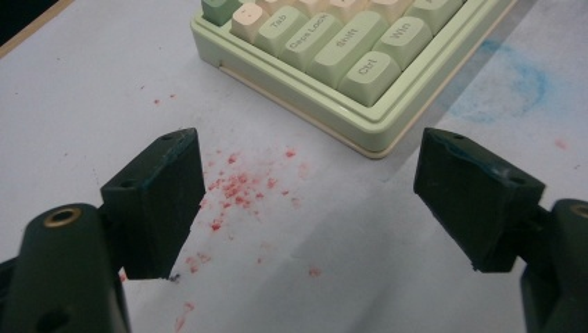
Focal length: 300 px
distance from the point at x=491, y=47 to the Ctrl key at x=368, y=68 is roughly 7 centimetres
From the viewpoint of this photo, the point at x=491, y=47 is 15 centimetres away.
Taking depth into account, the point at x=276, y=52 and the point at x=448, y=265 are 12 centimetres apart.
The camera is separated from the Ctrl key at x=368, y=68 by 13 centimetres.
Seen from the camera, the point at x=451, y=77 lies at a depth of 14 centimetres.
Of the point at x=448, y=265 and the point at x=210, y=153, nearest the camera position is the point at x=448, y=265.
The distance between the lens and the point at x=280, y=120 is 16 centimetres.
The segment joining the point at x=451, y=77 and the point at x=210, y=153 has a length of 13 centimetres.
